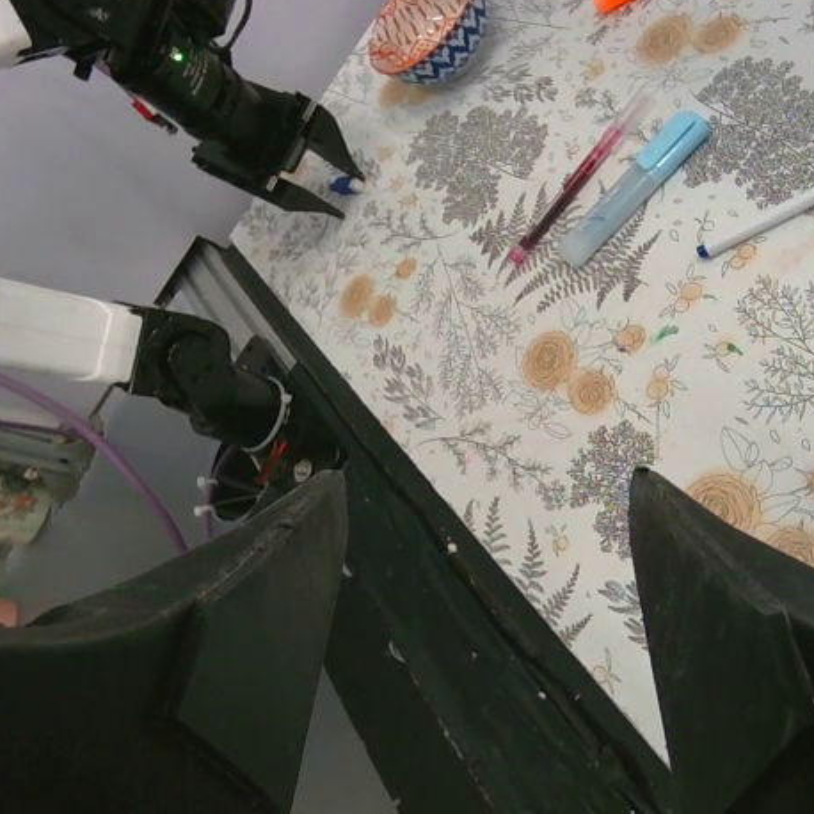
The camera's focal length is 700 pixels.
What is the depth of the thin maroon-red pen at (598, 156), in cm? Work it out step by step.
Actual size ≈ 14.2 cm
Edges: (511, 261), (650, 94)
Apparent size = √((650 - 511)² + (261 - 94)²) = 217 px
Depth = focal length · actual size / apparent size = 700 · 14.2 / 217 = 45.8 cm
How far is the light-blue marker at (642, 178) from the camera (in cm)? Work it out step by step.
Actual size ≈ 11.7 cm
Edges: (566, 261), (700, 116)
Apparent size = √((700 - 566)² + (261 - 116)²) = 197 px
Depth = focal length · actual size / apparent size = 700 · 11.7 / 197 = 41.6 cm
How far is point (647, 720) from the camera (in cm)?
33.9
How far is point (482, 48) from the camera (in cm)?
59.4
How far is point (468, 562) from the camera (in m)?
0.44
